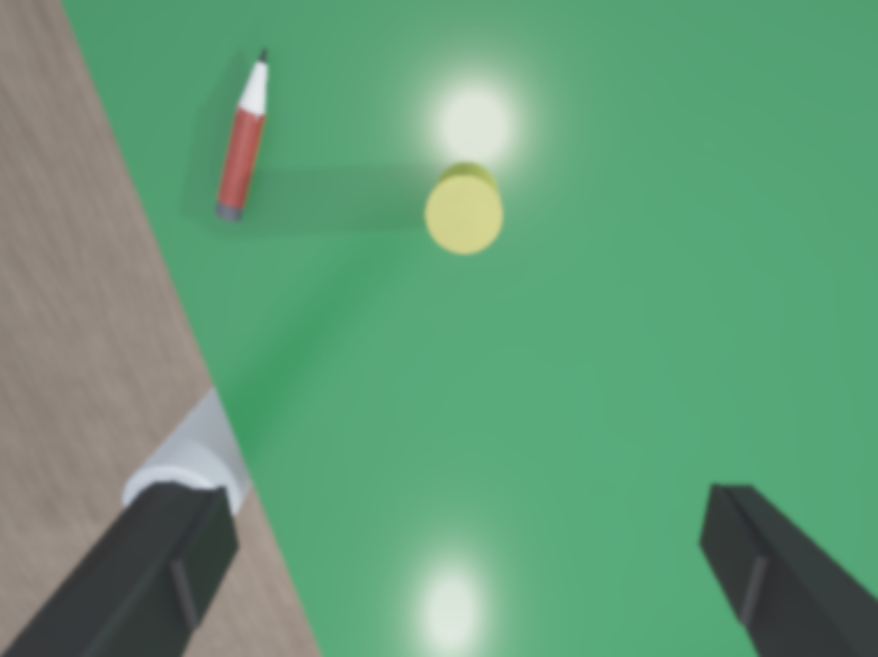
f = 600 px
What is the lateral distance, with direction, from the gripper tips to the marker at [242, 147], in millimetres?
Left: 147mm.

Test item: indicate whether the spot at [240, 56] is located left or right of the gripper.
Left.

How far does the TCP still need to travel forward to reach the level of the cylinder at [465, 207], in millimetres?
About 264mm.

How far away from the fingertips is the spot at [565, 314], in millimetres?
About 362mm.

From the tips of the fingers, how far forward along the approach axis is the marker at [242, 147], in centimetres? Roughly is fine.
About 33cm.

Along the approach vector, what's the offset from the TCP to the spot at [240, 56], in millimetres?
About 348mm.

